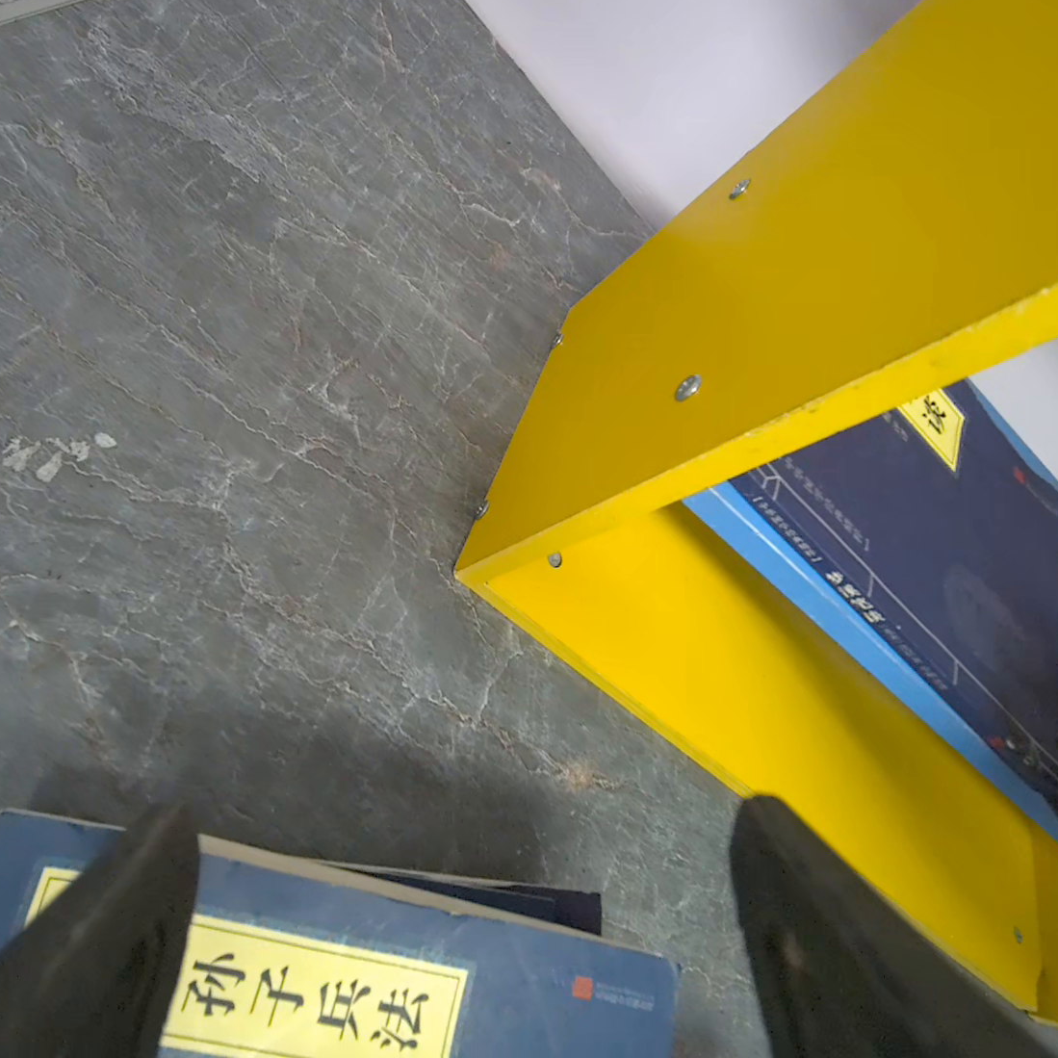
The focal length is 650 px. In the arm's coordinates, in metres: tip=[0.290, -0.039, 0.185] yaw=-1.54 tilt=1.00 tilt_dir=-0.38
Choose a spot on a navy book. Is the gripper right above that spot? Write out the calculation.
Navy book: pixel (334, 959)
Going straight down, the gripper lands at: (183, 811)
Offset right in the image: about 0.035 m
Offset up in the image: about -0.035 m
Image right, in the arm's axes = (cos(yaw), sin(yaw)) = (cos(-1.54), sin(-1.54)) = (0.031, -1.000)
Image up, in the arm's axes = (-sin(yaw), cos(yaw)) = (1.000, 0.031)
Move = offset right * image right + offset up * image up = 0.035 * (0.031, -1.000) + (-0.035) * (1.000, 0.031) = (-0.034, -0.036) m
Goal = tip + move = (0.290, -0.039) + (-0.034, -0.036) = (0.256, -0.075) m
Length of the move = sqrt((-0.034)^2 + (-0.036)^2) = 0.050 m
Lined up (within 0.02 m)? 0.050 >= 0.02, so no
